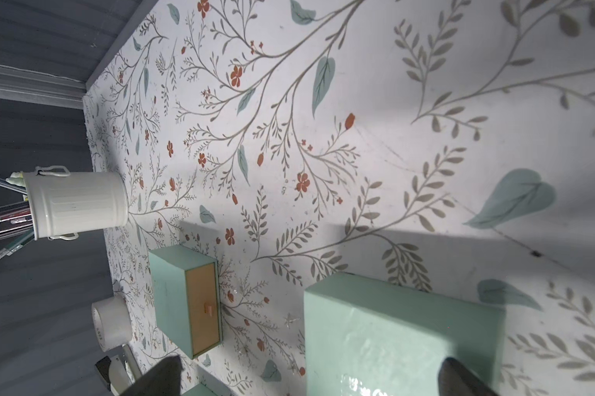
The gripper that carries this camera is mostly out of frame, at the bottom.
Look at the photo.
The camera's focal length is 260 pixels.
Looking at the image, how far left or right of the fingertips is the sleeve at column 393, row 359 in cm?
right 3.6 cm
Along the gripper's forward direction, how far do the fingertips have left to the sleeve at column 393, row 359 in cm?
1.7 cm
